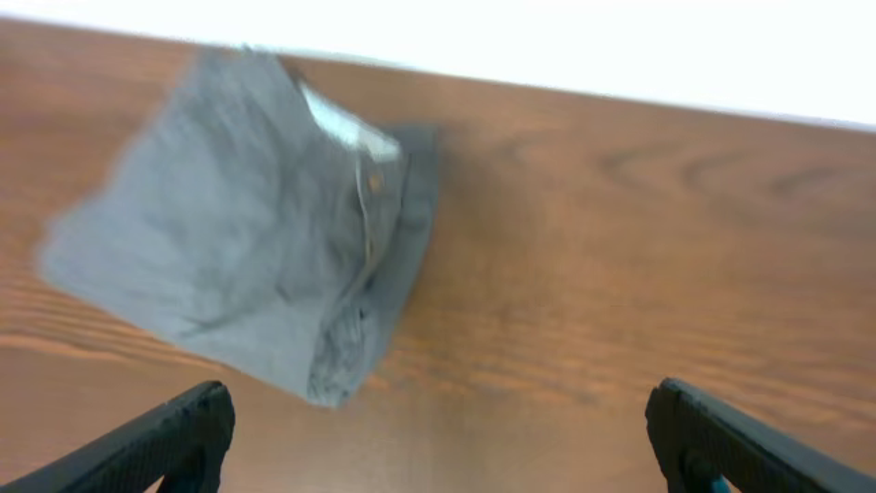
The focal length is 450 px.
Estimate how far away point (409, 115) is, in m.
0.48
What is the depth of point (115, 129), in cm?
44.3
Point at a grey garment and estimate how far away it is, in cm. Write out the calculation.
Location: (248, 238)
Edge pixels: (123, 155), (411, 285)
Apparent span = √((411 - 123)² + (285 - 155)²) = 316 px
Physical span ≈ 24.9 cm
Depth = focal length × physical span / apparent span = 450 × 24.9 / 316 = 35.5 cm
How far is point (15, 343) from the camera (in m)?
0.36
